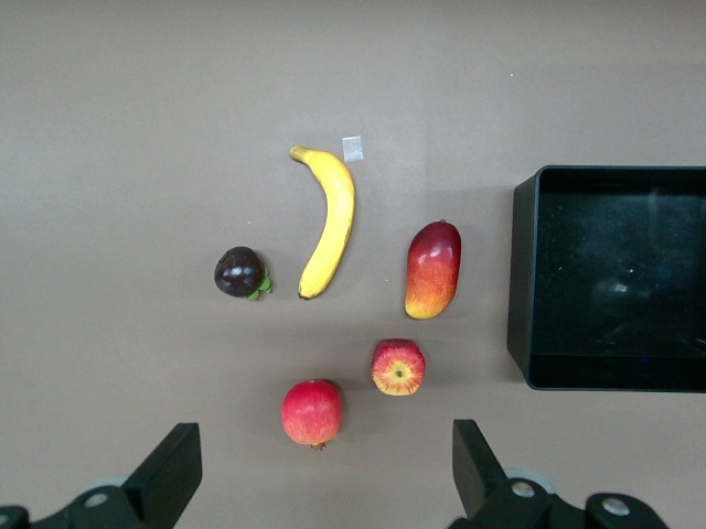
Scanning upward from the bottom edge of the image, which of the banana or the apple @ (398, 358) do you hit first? the apple
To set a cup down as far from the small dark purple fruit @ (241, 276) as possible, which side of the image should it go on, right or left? right
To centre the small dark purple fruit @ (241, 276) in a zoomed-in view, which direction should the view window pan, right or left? left
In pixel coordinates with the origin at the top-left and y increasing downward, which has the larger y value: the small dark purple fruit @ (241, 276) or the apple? the apple
